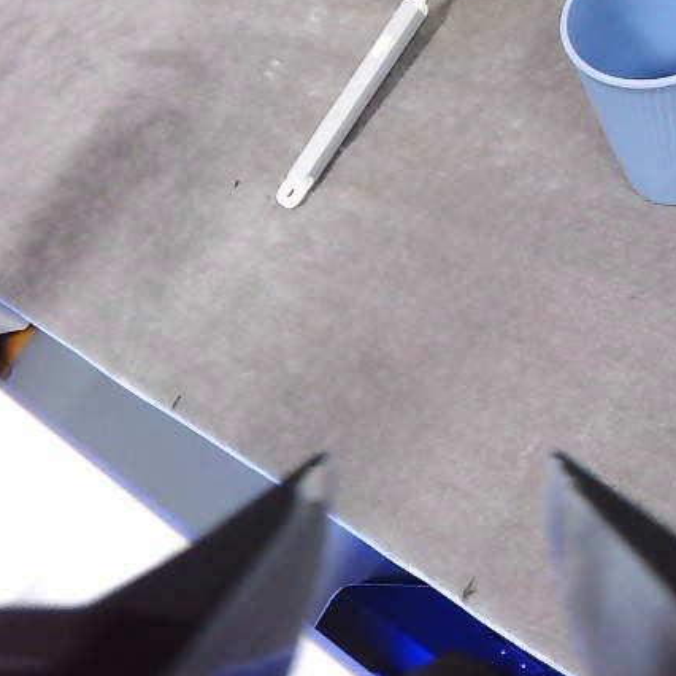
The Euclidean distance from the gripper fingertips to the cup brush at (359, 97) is 0.393 m.
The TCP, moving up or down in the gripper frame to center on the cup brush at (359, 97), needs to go 0.046 m up.
